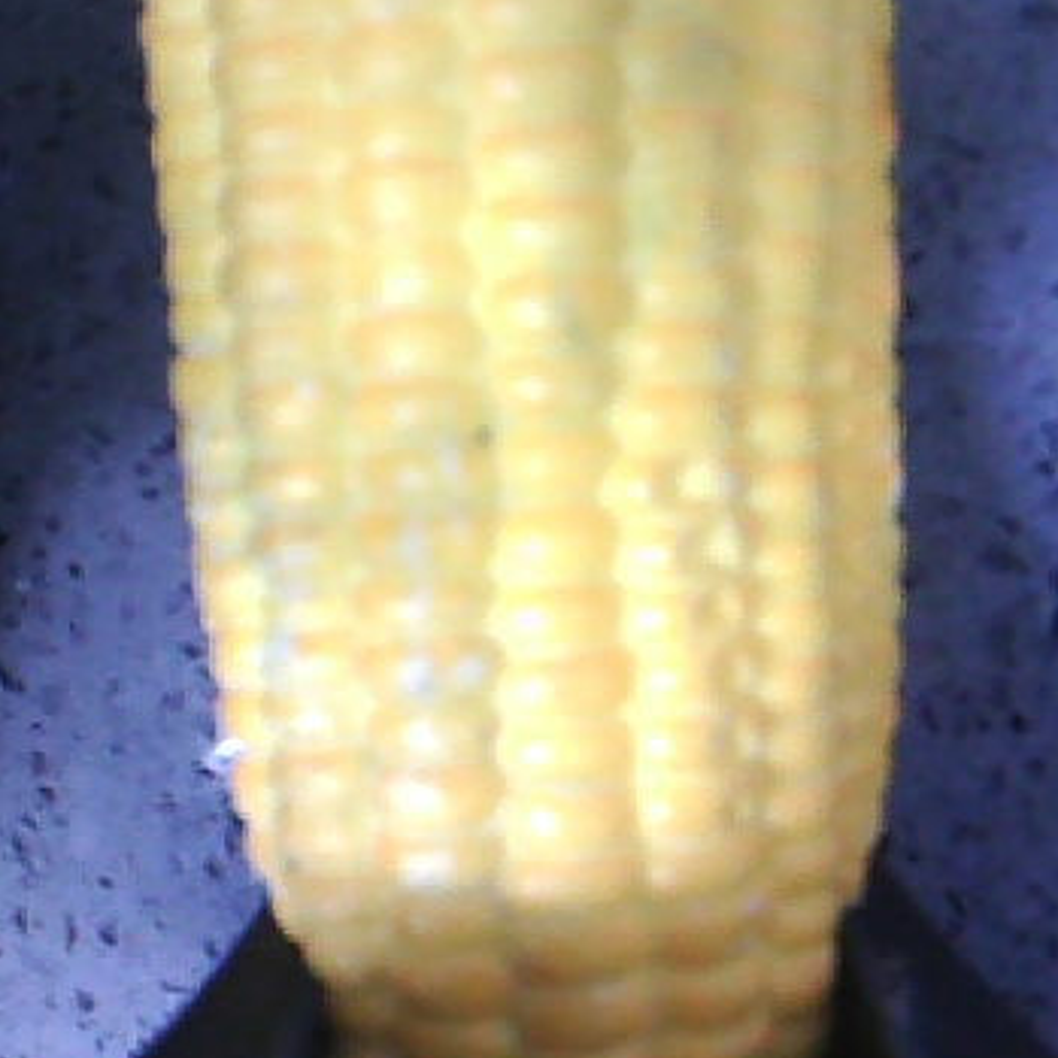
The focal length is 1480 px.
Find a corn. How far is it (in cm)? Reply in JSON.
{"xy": [532, 450], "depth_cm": 7.9}
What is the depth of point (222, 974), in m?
0.092
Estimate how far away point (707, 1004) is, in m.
0.086
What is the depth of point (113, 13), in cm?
14.0
